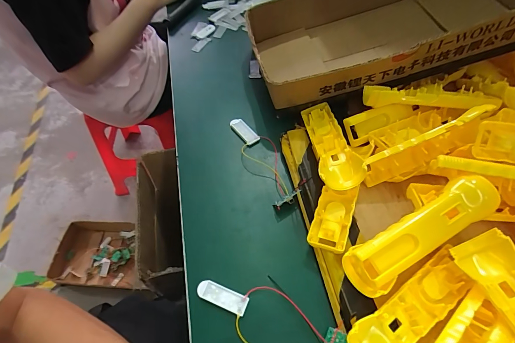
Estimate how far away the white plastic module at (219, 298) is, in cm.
33.4
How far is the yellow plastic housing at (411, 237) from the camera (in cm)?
31.6
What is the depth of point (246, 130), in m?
0.461
